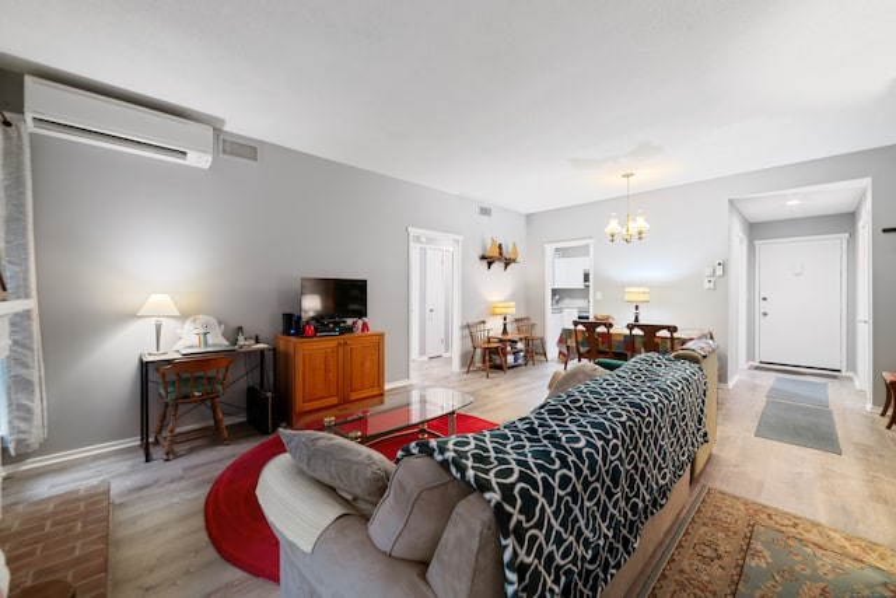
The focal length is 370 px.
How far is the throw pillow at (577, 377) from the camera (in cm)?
222.7
